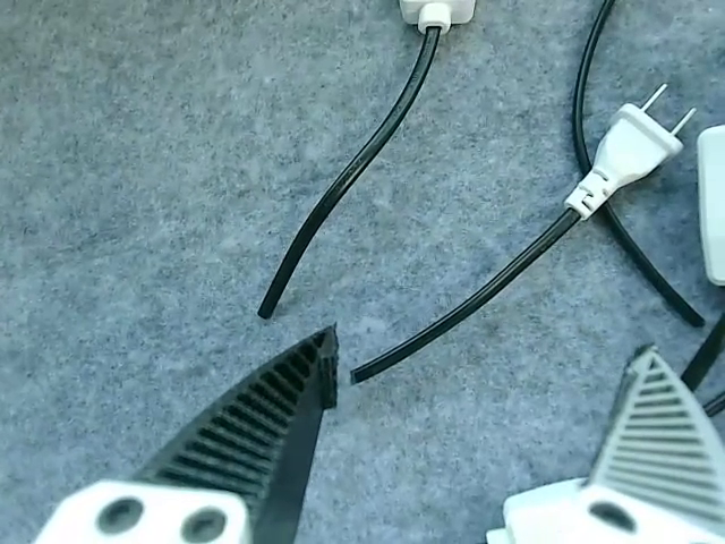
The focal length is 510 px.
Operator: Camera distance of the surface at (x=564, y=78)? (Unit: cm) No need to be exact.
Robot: 20 centimeters
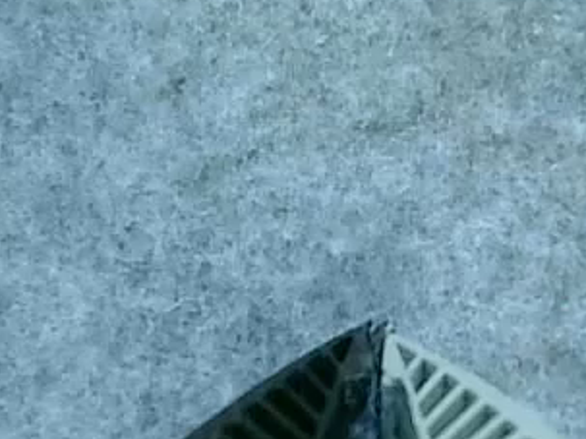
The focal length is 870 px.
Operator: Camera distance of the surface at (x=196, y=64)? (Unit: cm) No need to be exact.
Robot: 16 centimeters
